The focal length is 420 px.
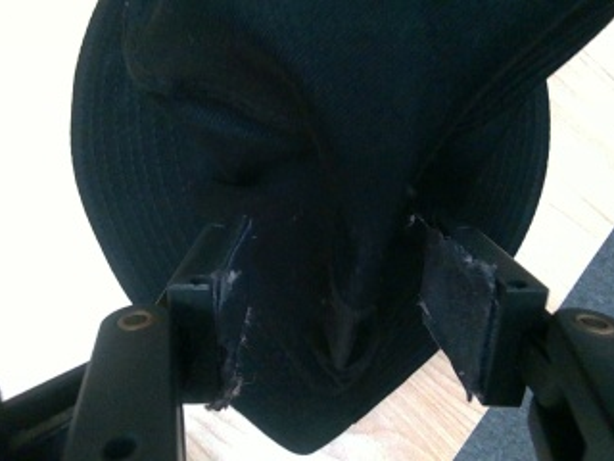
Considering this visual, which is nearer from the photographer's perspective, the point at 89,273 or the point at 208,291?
the point at 208,291

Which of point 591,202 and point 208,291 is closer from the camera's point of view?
point 208,291

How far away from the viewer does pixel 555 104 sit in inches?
9.34

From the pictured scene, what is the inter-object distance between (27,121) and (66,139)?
0.069ft

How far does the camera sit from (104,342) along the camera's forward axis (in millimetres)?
64

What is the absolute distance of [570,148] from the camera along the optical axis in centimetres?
23.7

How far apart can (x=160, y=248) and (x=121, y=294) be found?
0.035 metres

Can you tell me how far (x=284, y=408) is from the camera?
20.3 centimetres

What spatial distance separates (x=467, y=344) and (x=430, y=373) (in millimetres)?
147

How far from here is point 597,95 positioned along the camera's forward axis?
24.1 centimetres

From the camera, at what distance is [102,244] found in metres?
0.205

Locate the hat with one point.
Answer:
(311, 116)

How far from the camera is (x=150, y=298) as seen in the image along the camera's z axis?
20.3 centimetres

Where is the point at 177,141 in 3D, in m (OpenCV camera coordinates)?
(-0.061, -0.042, 0.194)

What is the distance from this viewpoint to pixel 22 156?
0.206 metres

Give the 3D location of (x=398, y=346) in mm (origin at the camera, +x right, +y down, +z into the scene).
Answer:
(46, 59, 212)

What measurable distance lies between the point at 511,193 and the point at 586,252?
0.183 feet

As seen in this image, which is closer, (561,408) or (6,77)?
(561,408)
